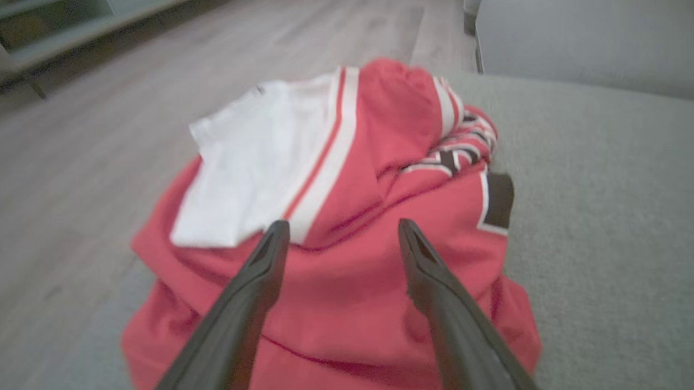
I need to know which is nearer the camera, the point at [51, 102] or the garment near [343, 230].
The garment near [343, 230]

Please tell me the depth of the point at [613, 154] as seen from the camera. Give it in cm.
17.8 cm

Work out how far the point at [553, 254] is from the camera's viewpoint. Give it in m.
0.132 m

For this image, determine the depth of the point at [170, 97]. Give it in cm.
96.4 cm

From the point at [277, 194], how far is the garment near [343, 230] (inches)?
1.3 in

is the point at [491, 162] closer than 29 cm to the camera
Yep

